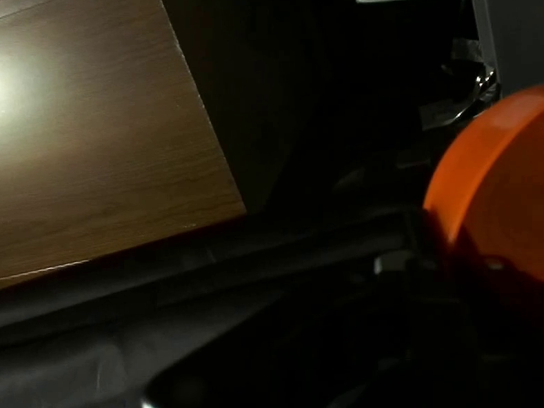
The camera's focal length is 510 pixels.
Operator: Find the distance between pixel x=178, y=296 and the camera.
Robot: That's 54.0 cm.
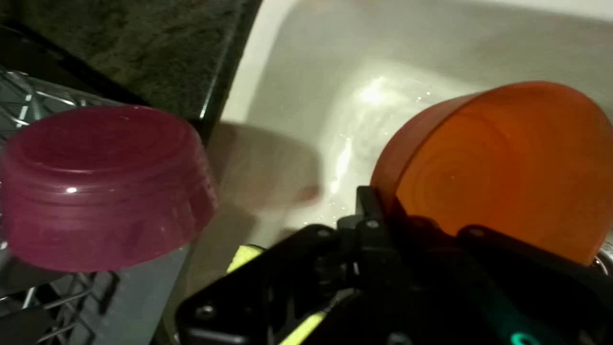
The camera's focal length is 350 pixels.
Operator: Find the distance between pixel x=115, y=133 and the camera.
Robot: That's 20.3 cm.
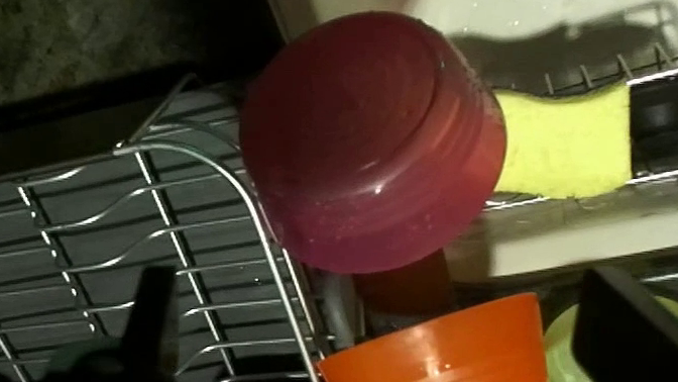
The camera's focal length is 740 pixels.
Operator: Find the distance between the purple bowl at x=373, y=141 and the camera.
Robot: That's 29.5 cm.
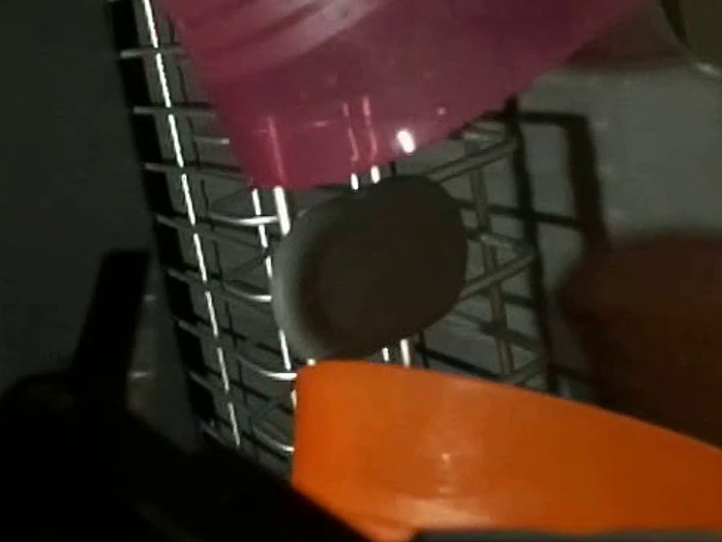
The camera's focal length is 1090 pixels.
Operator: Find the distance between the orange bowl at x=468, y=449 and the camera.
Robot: That's 21.9 cm.
